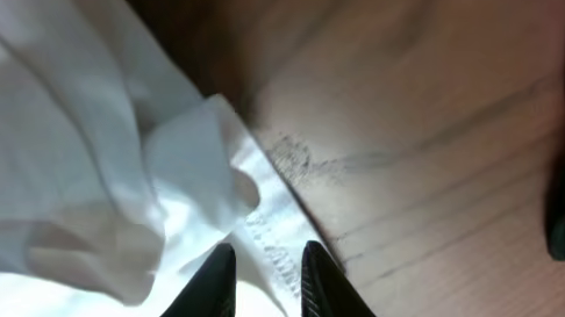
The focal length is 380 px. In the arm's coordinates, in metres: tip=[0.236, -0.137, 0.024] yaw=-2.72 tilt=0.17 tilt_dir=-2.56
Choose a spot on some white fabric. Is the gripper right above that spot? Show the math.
White fabric: pixel (81, 174)
Spot straight below the gripper: (251, 201)
Offset right in the image ≈ -0.048 m
Offset up in the image ≈ 0.018 m
Image right, in the arm's axes = (cos(yaw), sin(yaw)) = (cos(-2.72), sin(-2.72)) = (-0.912, -0.409)
Image up, in the arm's axes = (-sin(yaw), cos(yaw)) = (0.409, -0.912)
Move = offset right × image right + offset up × image up = -0.048 × (-0.912, -0.409) + 0.018 × (0.409, -0.912) = (0.051, 0.003) m
Goal = tip + move = (0.236, -0.137) + (0.051, 0.003) = (0.287, -0.134) m
Length of the move = √(0.051² + 0.003²) = 0.051 m
Lined up (within 0.02 m)? 0.051 ≥ 0.02, so no
